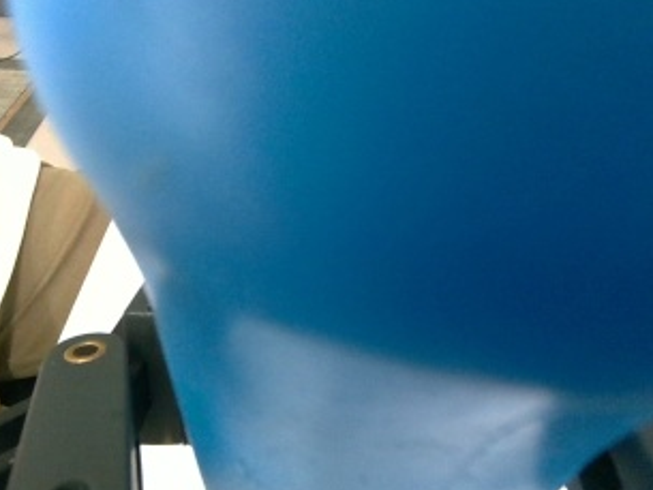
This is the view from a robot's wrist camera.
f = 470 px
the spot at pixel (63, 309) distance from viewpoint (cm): 32
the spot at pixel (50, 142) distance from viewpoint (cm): 122
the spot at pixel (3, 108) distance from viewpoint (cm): 130
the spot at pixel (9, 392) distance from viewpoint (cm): 31
